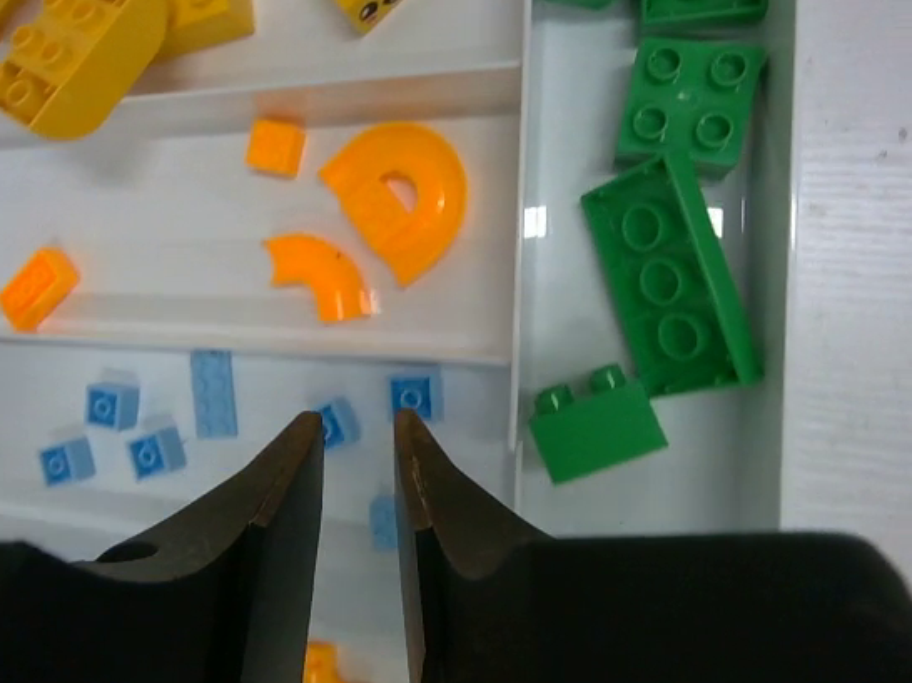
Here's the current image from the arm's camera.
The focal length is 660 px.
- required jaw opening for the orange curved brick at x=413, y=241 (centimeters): 4
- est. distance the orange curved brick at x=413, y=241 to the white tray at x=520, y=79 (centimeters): 6
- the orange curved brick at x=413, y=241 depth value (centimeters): 21
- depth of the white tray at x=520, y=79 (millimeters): 182
